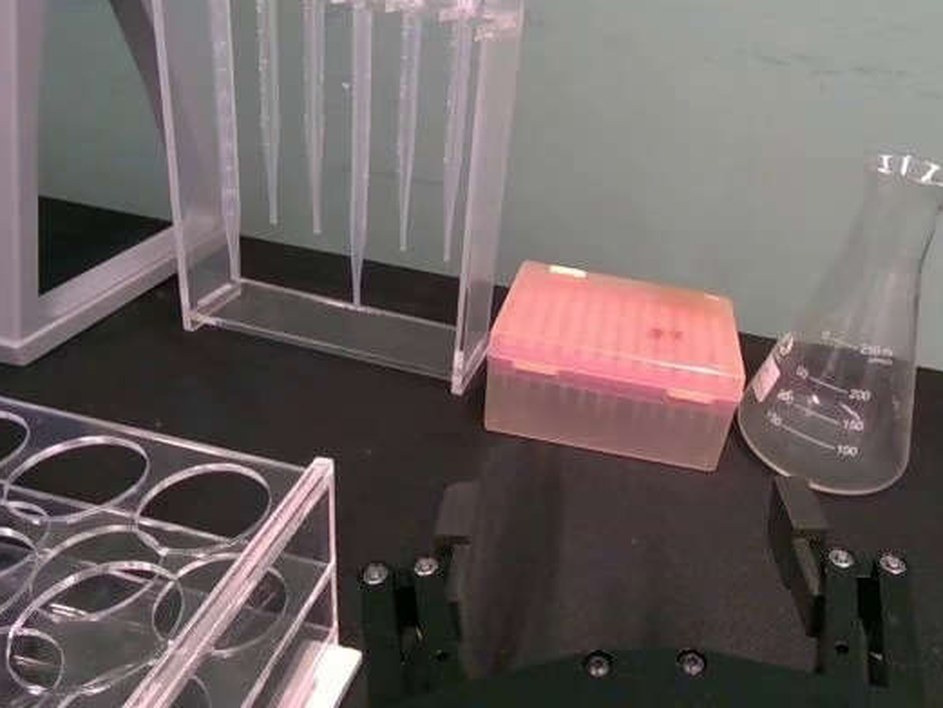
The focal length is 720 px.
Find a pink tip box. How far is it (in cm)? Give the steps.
Position in the image: (612, 364)
Opposite edges: (491, 342), (742, 388)
Size in the image = sqrt((742 - 491)^2 + (388 - 342)^2) = 255 px
Physical size: about 11.9 cm
Distance = focal length * physical size / size in the image = 720 * 11.9 / 255 = 33.6 cm
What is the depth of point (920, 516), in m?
0.341
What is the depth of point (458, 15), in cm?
30.8
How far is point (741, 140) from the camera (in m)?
0.716
